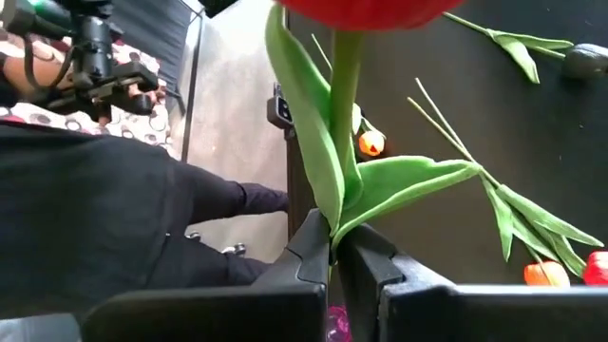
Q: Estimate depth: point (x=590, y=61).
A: ~12.9in
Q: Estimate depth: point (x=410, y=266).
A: ~2.6in
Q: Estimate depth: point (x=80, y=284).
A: ~20.2in
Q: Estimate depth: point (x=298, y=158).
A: ~21.8in
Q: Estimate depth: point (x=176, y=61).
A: ~100.6in
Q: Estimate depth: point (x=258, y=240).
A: ~66.1in
